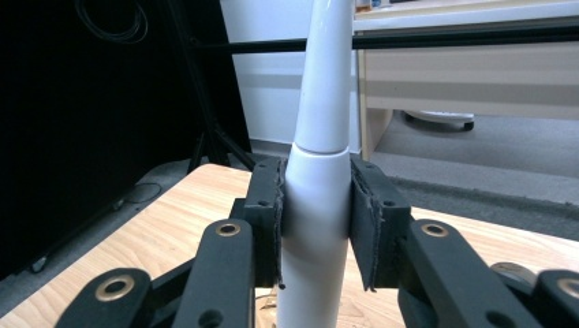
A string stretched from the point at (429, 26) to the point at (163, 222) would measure one hundred eight centimetres.
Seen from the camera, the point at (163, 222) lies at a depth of fifty centimetres.
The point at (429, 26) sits one hundred five centimetres from the camera.
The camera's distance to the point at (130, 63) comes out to one hundred thirty-four centimetres.
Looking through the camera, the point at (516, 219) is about one hundred ten centimetres away.
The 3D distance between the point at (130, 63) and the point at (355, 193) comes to one hundred fifty-two centimetres.
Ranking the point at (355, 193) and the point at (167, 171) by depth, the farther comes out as the point at (167, 171).
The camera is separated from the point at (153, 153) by one hundred fifty-four centimetres.
